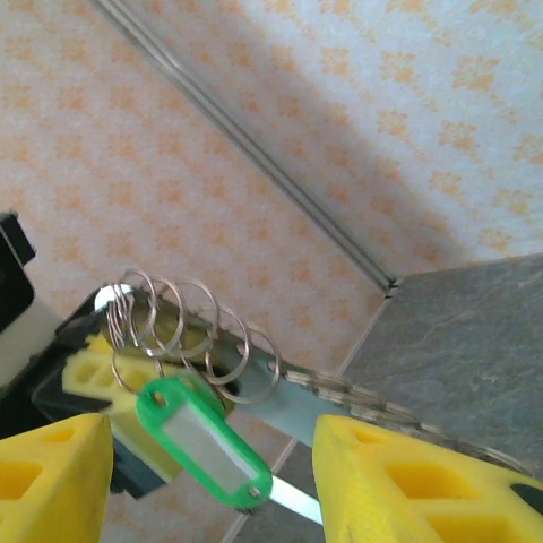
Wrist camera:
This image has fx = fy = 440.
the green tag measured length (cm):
4.7
